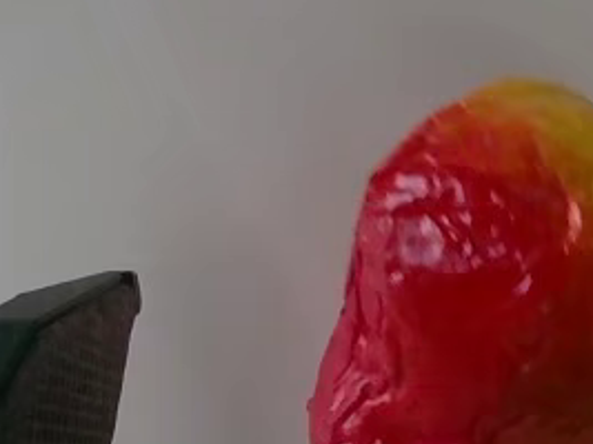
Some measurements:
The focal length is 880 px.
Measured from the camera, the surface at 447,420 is 10.6cm away.
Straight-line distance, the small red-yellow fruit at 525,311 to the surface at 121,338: 4.5cm.
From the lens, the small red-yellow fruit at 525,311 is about 9.7cm away.
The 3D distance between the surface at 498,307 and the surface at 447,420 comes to 1.7cm.
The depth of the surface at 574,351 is 9.7cm.
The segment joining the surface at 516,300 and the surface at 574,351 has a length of 0.9cm.
